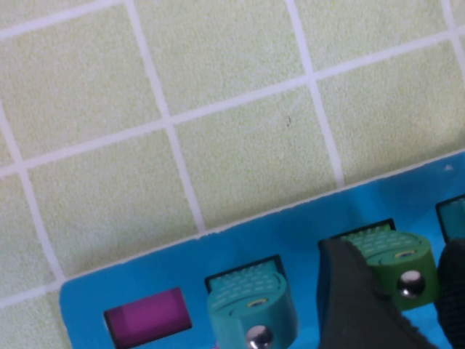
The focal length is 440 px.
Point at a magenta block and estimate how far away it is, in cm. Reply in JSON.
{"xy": [147, 316], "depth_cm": 13.9}
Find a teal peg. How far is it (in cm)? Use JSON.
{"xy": [250, 312], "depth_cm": 10.6}
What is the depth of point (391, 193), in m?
0.139
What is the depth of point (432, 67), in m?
0.142
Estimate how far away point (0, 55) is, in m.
0.137
